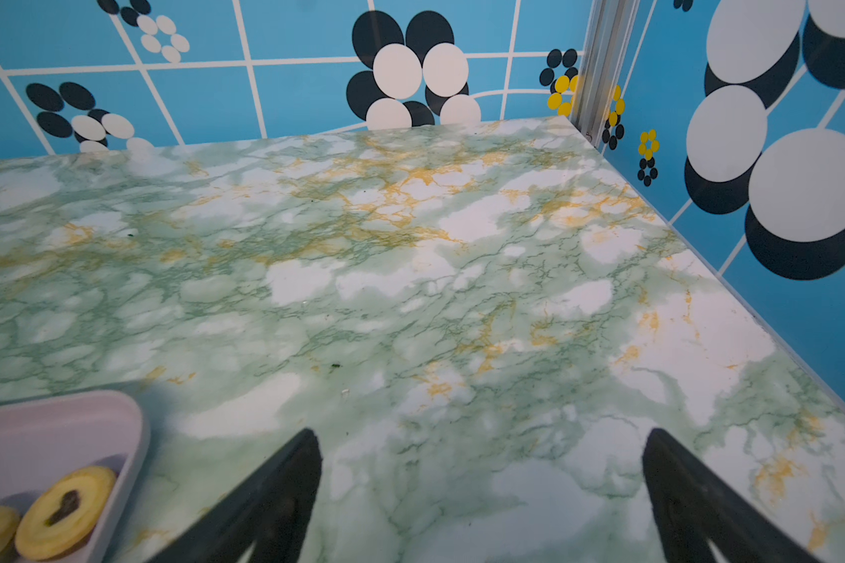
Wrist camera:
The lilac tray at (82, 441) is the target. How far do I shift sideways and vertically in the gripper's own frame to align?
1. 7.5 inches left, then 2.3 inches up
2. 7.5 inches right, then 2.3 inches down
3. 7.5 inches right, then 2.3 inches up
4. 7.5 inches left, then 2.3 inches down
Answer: 4
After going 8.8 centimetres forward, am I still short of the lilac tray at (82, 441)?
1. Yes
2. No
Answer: 2
